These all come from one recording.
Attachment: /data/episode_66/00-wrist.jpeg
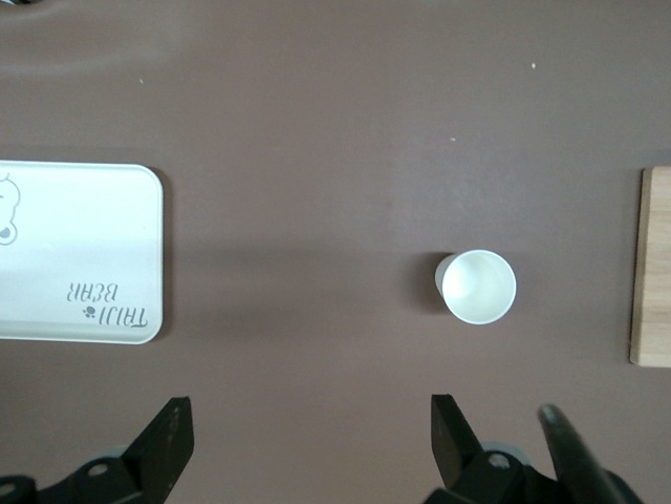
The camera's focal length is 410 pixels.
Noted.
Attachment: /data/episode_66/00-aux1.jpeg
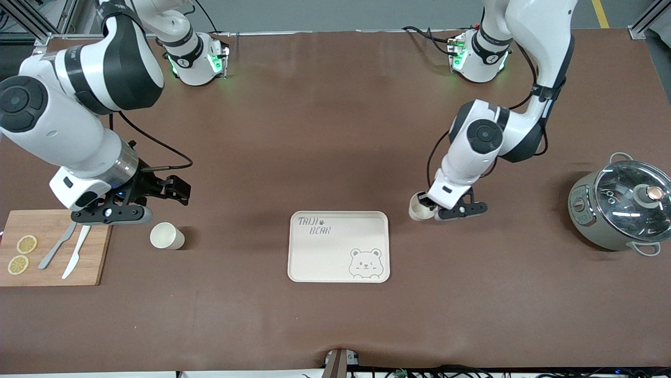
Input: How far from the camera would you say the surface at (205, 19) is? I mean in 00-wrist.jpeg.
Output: About 48.5 centimetres
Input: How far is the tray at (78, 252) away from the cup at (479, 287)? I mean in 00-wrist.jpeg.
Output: About 49.6 centimetres
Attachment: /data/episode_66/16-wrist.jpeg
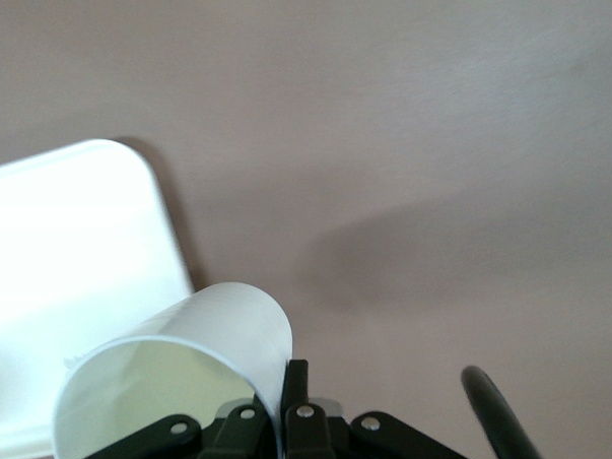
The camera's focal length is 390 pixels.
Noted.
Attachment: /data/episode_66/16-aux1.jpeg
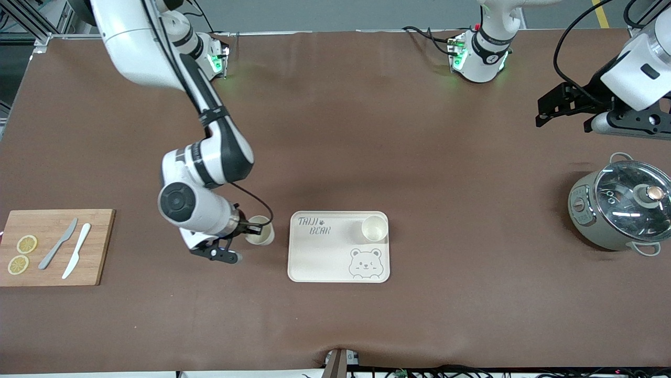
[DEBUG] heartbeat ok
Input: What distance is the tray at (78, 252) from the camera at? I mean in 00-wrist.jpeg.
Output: About 50.5 centimetres
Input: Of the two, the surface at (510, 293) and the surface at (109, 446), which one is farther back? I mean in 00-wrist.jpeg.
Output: The surface at (109, 446)
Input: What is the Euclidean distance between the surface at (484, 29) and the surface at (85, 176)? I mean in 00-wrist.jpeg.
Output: About 51.6 centimetres
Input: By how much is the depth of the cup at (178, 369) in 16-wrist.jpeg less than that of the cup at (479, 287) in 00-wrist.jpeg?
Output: 30.4 centimetres
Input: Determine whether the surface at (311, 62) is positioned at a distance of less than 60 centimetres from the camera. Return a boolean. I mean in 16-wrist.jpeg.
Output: True
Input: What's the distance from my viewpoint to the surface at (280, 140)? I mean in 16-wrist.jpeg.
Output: About 26.1 centimetres
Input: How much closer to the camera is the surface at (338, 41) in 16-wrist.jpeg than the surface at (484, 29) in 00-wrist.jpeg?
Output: 23.1 centimetres
